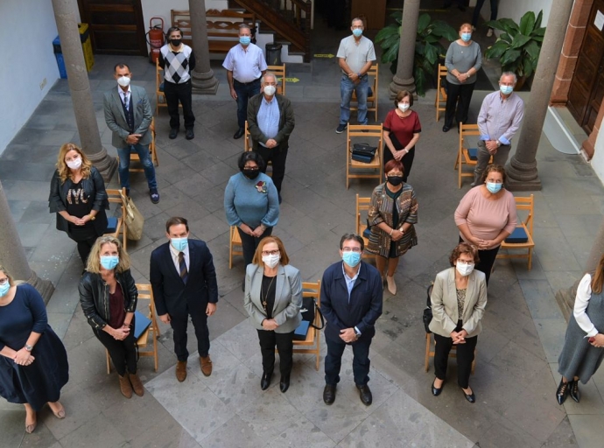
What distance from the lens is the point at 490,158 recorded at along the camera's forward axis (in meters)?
8.68

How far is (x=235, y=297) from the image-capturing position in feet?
24.1

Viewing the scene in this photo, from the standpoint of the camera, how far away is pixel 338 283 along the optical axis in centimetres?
545

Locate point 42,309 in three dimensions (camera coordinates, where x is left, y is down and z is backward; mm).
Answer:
(2163, 711, -5438)

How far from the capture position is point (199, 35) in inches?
434

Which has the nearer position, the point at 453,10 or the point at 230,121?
the point at 230,121

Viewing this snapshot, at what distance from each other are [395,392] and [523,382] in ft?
4.22

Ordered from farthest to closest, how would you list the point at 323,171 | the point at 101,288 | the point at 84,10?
the point at 84,10, the point at 323,171, the point at 101,288

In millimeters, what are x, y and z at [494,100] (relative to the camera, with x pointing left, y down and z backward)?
(-2466, -1590, -8375)

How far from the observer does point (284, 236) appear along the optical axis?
8.29 metres

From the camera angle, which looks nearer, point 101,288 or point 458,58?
point 101,288

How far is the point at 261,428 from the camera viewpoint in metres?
5.90

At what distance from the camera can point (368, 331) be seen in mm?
5629

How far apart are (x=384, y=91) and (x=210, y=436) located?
7.68 meters

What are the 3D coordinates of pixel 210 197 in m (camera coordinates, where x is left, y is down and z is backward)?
(1.26, -0.37, -8.98)

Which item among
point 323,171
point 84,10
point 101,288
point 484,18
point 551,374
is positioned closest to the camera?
point 101,288

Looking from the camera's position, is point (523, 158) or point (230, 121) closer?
point (523, 158)

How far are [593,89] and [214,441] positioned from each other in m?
8.18

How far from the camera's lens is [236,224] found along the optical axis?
6.92 m

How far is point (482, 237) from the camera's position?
6.75m

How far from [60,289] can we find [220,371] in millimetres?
2278

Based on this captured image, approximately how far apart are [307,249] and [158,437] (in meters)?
3.06

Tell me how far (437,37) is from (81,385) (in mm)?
8508
